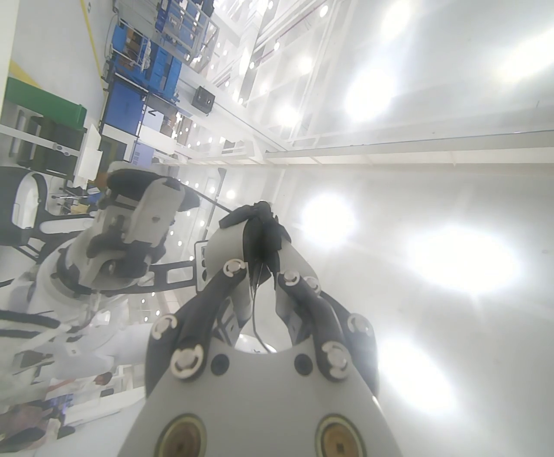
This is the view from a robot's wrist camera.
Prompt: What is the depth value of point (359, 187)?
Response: about 266.6cm

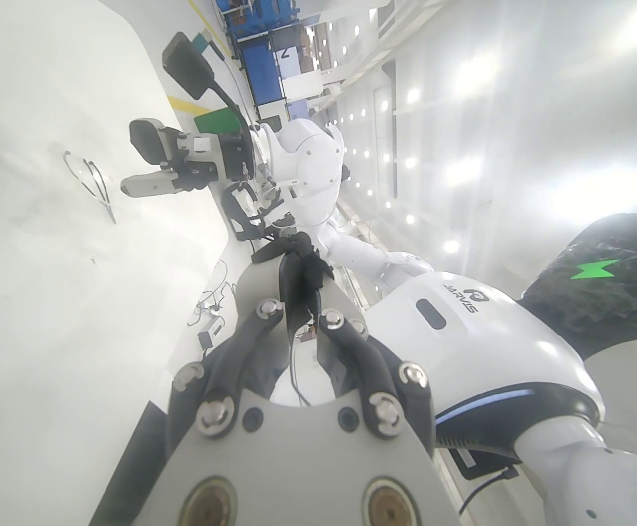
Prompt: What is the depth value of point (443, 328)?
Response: about 34.9cm

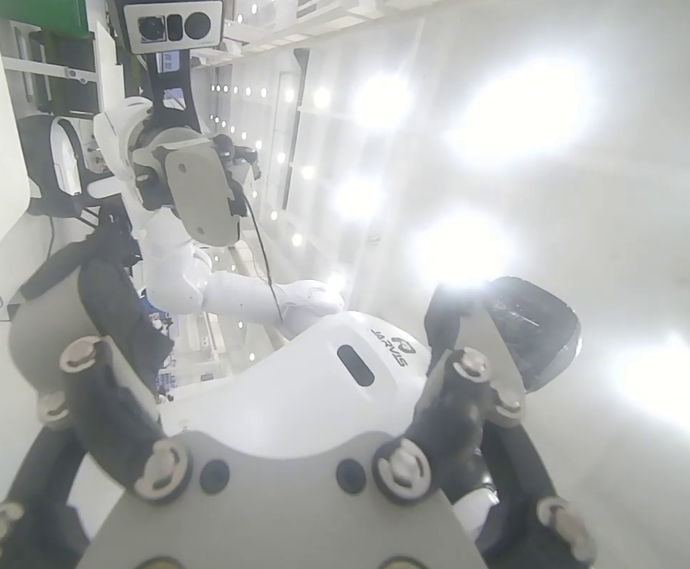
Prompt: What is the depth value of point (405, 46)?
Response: about 307.0cm

